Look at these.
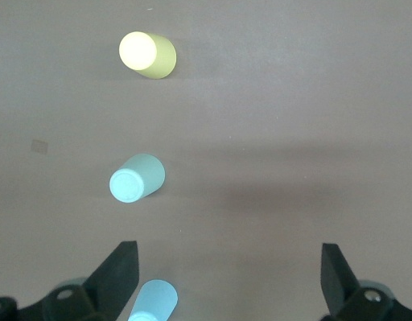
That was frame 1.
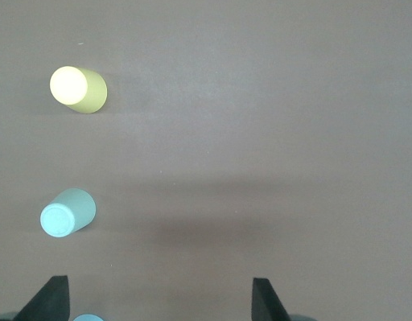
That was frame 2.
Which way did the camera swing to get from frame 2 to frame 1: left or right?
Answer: left
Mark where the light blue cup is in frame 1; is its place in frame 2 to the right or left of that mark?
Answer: left
